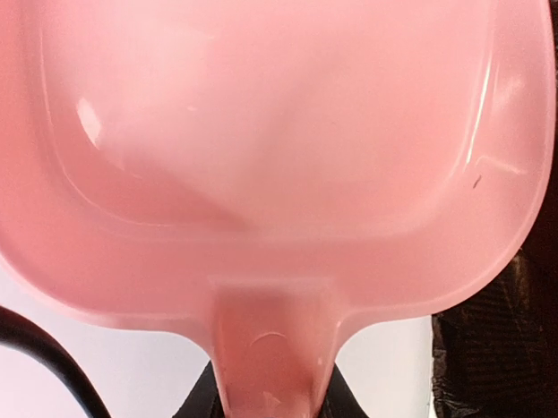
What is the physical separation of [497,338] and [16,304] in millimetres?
533

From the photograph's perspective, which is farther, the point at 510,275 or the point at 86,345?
the point at 86,345

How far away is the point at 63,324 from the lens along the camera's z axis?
33.2 cm

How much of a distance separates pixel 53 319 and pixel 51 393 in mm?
107

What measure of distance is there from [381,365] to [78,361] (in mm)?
478

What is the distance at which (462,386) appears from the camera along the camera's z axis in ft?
0.400

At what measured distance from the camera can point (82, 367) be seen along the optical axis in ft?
1.037

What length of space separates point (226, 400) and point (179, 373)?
14.83 inches

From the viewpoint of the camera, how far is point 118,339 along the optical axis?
0.357m

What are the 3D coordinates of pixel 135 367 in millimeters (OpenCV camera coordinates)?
(-194, 219, 348)

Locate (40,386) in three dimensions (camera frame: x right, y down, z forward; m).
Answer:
(-0.322, 0.246, 0.278)

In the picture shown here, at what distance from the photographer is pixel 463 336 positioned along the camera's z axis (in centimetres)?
14.3

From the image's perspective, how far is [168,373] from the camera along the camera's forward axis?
361 mm

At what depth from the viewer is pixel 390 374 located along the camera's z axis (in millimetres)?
460

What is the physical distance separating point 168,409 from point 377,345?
35.5 centimetres

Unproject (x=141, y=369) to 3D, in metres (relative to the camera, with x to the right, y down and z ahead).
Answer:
(-0.186, 0.221, 0.350)

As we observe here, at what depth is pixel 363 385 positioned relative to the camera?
43.9 centimetres

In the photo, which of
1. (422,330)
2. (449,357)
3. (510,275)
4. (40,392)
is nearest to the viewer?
(449,357)

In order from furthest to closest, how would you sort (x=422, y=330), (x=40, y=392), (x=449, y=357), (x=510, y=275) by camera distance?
1. (x=422, y=330)
2. (x=40, y=392)
3. (x=510, y=275)
4. (x=449, y=357)

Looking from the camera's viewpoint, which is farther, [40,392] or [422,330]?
[422,330]

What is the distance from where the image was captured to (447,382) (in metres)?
0.125
